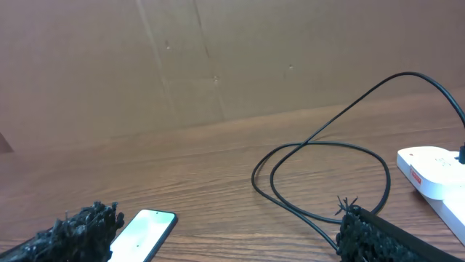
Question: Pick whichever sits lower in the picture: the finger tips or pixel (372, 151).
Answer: The finger tips are lower in the picture.

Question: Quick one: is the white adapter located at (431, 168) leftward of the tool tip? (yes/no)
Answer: No.

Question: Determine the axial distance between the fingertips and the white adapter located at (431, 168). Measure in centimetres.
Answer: I'd say 15.1 cm.

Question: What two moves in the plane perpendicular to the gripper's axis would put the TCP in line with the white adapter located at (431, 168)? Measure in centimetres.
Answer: The gripper should go 22.6 cm to the right and 7.7 cm down.

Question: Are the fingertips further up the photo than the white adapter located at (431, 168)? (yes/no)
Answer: No.

